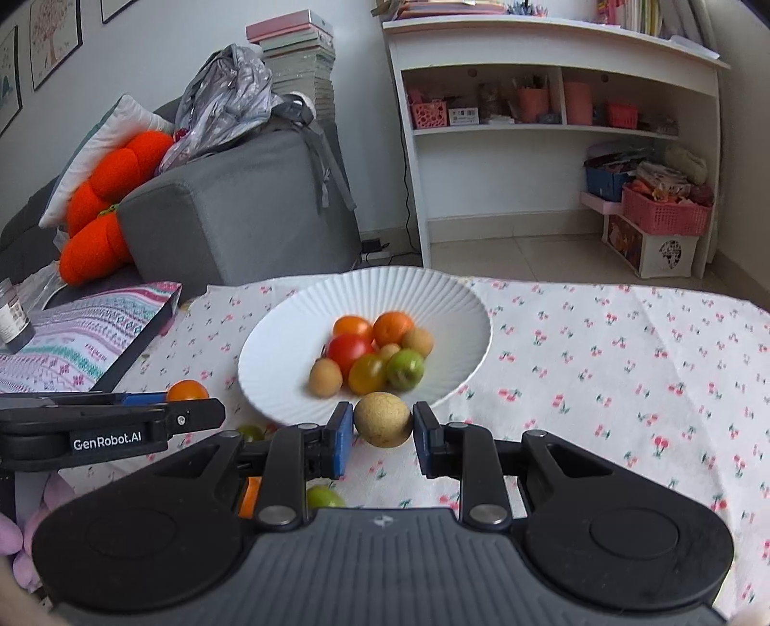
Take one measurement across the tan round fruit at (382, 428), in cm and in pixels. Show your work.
Physical size ≈ 2.2 cm
Endpoints: (382, 392), (382, 448)
Size in the image = 448 − 392 = 56 px
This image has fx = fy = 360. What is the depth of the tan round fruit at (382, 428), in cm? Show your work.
Depth = focal length × physical size / size in the image = 360 × 2.2 / 56 = 14.1 cm
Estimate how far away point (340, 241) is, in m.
1.011
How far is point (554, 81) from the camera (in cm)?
81.1
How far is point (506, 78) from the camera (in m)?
0.910
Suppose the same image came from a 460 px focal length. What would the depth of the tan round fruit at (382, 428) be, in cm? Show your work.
Depth = focal length × physical size / size in the image = 460 × 2.2 / 56 = 18.1 cm
